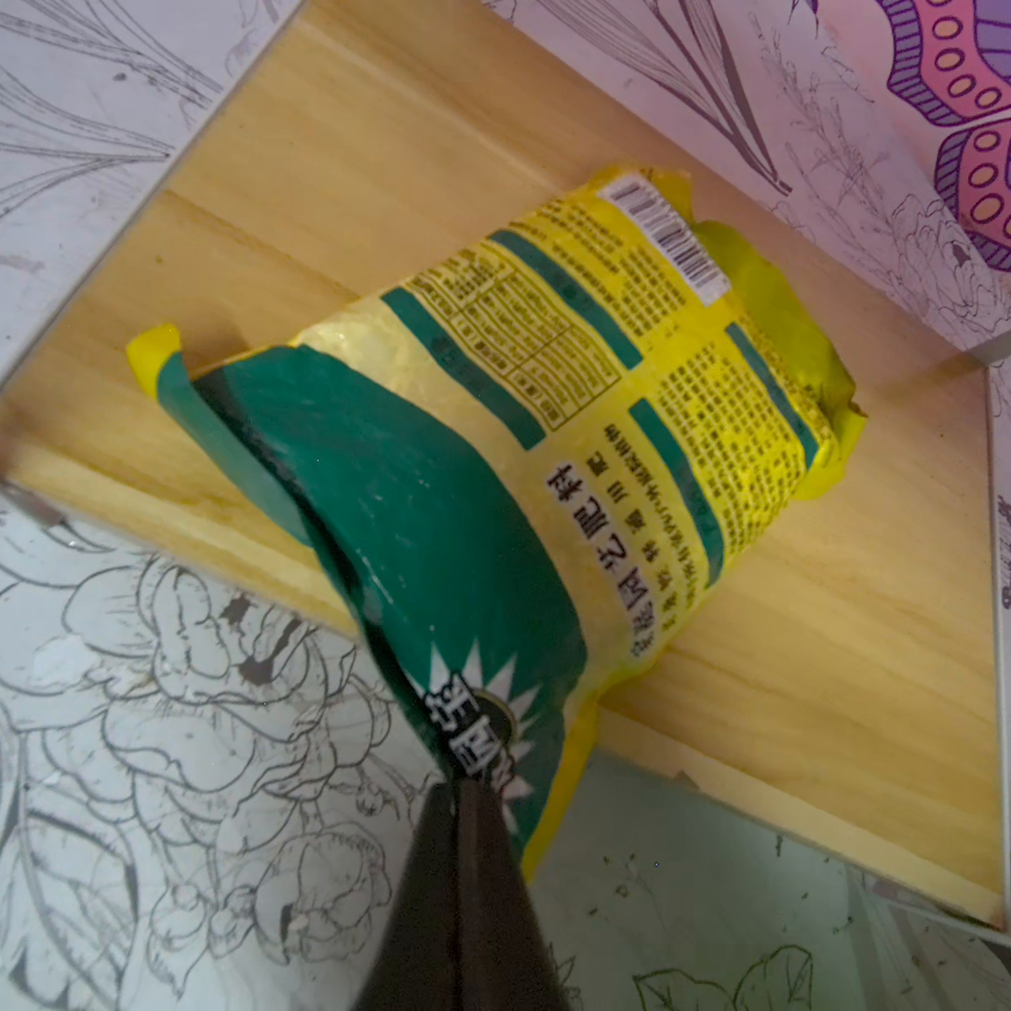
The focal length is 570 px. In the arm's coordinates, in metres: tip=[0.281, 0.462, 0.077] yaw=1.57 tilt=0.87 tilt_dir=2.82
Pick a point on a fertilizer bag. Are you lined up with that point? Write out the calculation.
Fertilizer bag: at (590, 421)
Where the gripper would land if it went straight down: (381, 781)
Offset right in the image ~ 0.025 m
Offset up in the image ~ 0.072 m
Image right, in the arm's axes = (cos(yaw), sin(yaw)) = (cos(1.57), sin(1.57)) = (0.001, 1.000)
Image up, in the arm's axes = (-sin(yaw), cos(yaw)) = (-1.000, 0.001)
Move = offset right * image right + offset up * image up = 0.025 * (0.001, 1.000) + 0.072 * (-1.000, 0.001) = (-0.072, 0.025) m
New position = tip + move = (0.281, 0.462) + (-0.072, 0.025) = (0.209, 0.487) m
Length of the move = sqrt((-0.072)**2 + 0.025**2) = 0.076 m
Lined up (within 0.02 m)? 0.076 >= 0.02, so no
